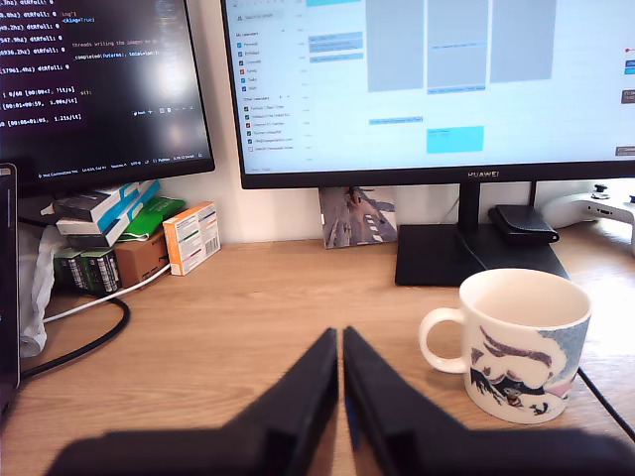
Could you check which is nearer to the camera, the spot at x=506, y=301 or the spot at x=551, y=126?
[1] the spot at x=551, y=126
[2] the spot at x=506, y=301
2
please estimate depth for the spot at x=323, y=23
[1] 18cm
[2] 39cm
2
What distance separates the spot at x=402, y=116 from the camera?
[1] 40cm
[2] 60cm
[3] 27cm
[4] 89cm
1
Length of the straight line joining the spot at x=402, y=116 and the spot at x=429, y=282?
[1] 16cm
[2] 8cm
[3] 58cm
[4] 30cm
1
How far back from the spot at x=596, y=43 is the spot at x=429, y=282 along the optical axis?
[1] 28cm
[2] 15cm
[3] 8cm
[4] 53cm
3
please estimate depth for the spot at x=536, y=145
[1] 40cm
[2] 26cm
1
